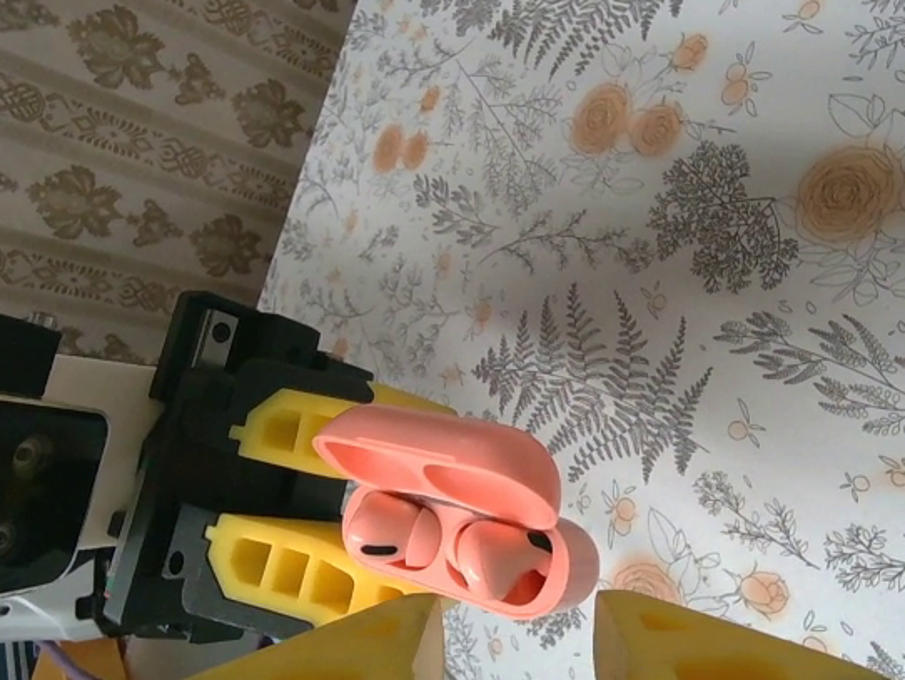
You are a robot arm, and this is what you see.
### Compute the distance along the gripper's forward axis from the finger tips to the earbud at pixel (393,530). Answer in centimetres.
around 4.5 cm

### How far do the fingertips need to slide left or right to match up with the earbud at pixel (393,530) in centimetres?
left by 2.6 cm

